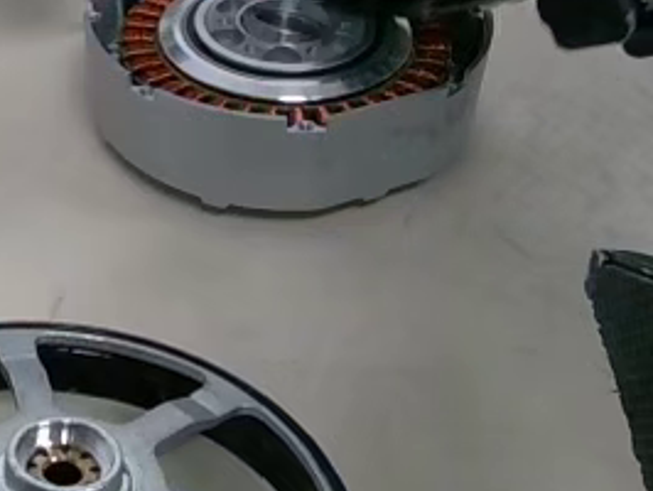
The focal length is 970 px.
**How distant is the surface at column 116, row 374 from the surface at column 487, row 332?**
7.2 cm.

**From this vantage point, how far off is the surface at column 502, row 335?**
19.3 cm.

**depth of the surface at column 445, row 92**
21.0 cm.

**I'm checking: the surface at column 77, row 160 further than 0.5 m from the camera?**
No.

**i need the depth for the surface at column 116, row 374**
16.3 cm.

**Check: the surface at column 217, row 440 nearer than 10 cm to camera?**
No.

